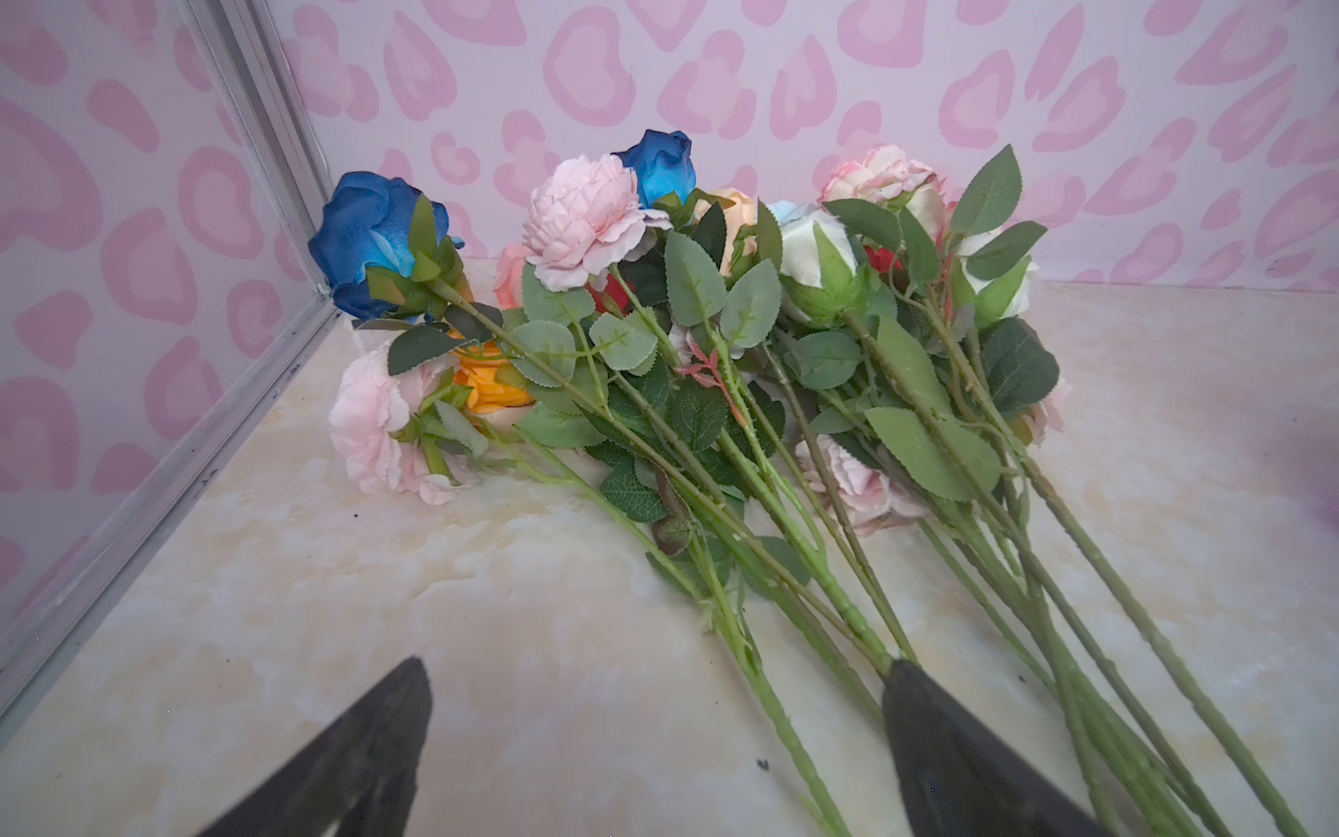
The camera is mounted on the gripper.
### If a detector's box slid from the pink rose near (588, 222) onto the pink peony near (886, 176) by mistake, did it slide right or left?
right

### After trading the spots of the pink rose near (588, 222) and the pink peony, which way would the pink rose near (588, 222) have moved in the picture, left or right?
right

